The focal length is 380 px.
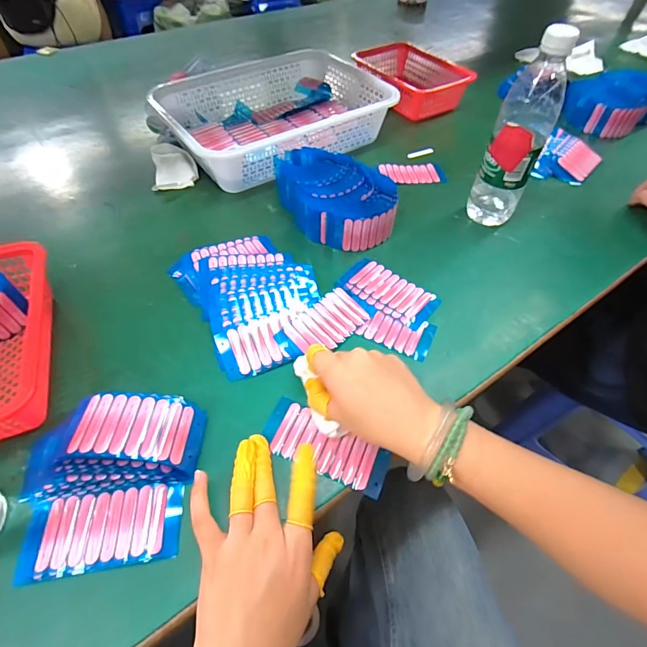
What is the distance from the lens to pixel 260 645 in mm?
249

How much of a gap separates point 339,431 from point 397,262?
10.08 inches

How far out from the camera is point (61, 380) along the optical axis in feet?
1.284

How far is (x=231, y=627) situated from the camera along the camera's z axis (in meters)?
0.247

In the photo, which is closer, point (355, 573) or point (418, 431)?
point (418, 431)

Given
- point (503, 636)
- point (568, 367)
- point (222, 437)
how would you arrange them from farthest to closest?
1. point (568, 367)
2. point (503, 636)
3. point (222, 437)

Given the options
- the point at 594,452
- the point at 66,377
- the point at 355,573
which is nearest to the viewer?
the point at 66,377

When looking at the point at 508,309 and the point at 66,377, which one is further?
the point at 508,309

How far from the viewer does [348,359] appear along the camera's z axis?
323 mm

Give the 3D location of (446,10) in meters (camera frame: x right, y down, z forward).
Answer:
(0.408, -1.036, 1.273)

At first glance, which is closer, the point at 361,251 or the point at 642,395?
the point at 361,251

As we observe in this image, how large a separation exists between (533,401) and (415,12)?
4.374ft

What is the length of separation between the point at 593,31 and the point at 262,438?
161.8cm

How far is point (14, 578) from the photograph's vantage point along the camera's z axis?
0.288 m

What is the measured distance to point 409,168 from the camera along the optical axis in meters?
0.648

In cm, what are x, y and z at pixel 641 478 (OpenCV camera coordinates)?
(93.3, 45.3, 112.6)

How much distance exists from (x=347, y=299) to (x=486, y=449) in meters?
0.226

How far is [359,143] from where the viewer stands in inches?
26.18

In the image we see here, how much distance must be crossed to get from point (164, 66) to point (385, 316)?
34.63 inches

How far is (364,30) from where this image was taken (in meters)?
1.258

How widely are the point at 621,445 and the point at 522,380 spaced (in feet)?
1.052

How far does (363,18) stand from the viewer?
1292 millimetres

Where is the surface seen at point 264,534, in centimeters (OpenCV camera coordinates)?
(-4.4, 15.7, 28.6)
